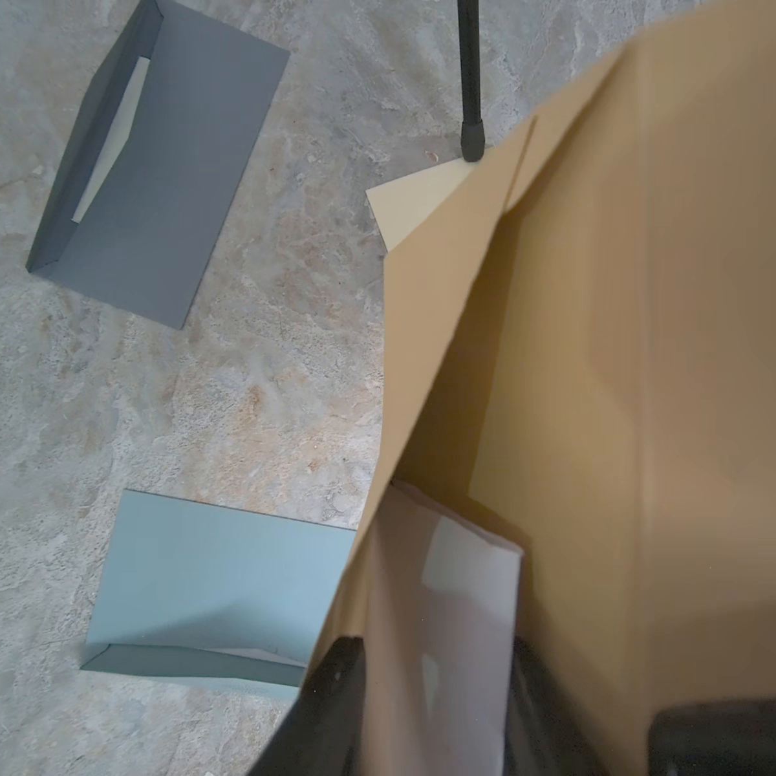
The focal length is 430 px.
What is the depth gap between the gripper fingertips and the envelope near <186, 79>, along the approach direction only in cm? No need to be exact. 32 cm
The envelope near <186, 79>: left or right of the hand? left
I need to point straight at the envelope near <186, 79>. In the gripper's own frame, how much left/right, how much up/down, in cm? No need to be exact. left 18 cm, then up 15 cm
